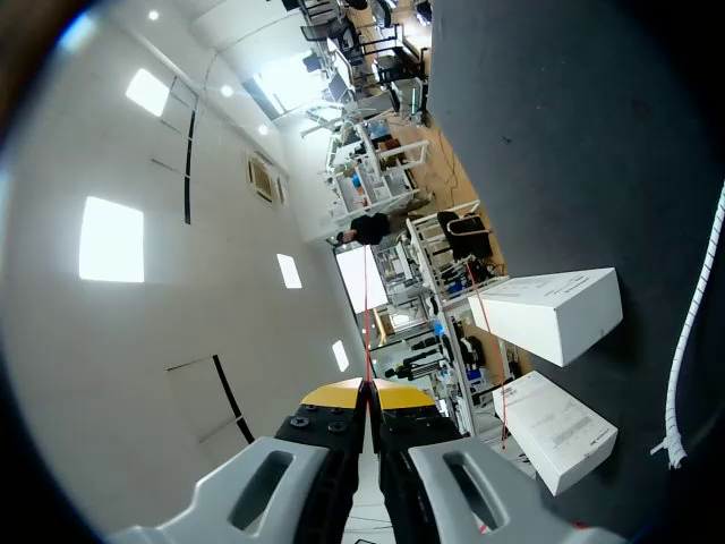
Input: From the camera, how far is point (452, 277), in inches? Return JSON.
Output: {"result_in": 116.8}
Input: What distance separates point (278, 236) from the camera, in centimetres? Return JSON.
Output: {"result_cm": 374.7}
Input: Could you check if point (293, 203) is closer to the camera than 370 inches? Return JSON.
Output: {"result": true}
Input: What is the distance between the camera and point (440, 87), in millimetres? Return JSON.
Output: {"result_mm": 369}
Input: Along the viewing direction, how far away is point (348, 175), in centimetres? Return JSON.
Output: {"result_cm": 456.1}
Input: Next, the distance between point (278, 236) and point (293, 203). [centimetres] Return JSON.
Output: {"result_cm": 143.5}
